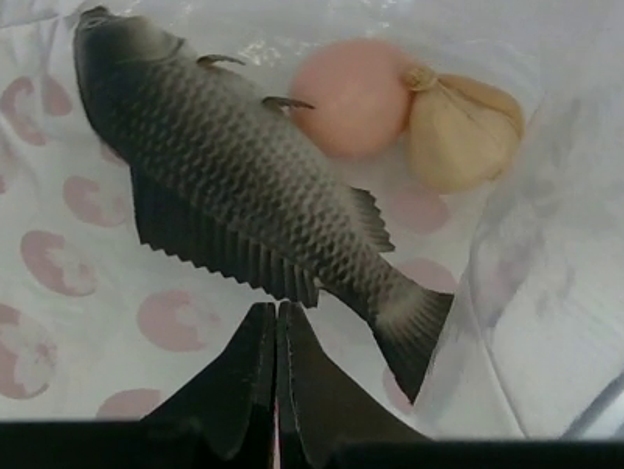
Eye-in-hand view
Can you measure the grey fish at (235, 178) to point (341, 340) (metres)? Leave out the unit.
Answer: 0.092
Estimate the true distance between the pink ball at (346, 98) and point (69, 262). [metres] Leave out the unit.
Answer: 0.145
How far does point (540, 349) lie from the point of view of this shot (metres)? Leave out the unit.
Answer: 0.261
Verify: the pink ball at (346, 98) has smaller depth from the camera than point (94, 264).
Answer: Yes
Of point (349, 239) and point (69, 262), which lies nearer to the camera?
Answer: point (349, 239)
Nearer to camera: point (5, 131), or the grey fish at (235, 178)?
Answer: grey fish at (235, 178)
Find the distance between point (185, 360) and the camera. [metres] Leave out the unit.
Answer: 0.264
Distance between point (5, 131) and point (94, 264) please
[metres] Leave out the unit.
Answer: 0.079
